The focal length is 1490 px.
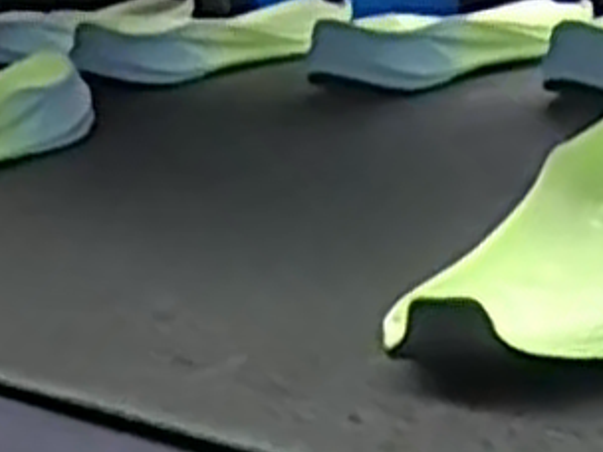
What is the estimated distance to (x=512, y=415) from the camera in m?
0.456

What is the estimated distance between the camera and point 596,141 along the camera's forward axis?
0.622 meters

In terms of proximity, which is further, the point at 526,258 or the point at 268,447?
the point at 526,258

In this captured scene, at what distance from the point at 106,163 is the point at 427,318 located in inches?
19.66

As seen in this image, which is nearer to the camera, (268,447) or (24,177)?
(268,447)

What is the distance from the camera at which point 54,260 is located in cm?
72.0

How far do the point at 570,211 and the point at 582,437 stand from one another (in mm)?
161

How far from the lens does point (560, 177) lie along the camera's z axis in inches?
23.73

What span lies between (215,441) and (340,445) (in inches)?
1.54

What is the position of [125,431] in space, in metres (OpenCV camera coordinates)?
(-0.057, 0.067, 0.485)

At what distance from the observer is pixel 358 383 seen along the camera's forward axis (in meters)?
0.501

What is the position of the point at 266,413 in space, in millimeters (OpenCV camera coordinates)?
(-11, 61, 482)

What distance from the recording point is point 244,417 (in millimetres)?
480

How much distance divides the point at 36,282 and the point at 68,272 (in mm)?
16

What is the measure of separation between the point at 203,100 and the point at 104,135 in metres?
0.102

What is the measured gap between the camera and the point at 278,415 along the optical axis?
478mm

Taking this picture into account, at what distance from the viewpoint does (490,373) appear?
1.542ft

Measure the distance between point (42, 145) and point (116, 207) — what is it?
0.115 metres

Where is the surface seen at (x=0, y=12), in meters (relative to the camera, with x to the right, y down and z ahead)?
(-0.273, -0.194, 1.394)

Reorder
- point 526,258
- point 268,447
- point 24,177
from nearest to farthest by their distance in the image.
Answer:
point 268,447
point 526,258
point 24,177

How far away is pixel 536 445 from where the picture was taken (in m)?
0.435

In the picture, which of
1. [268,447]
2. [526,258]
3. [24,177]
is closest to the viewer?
[268,447]
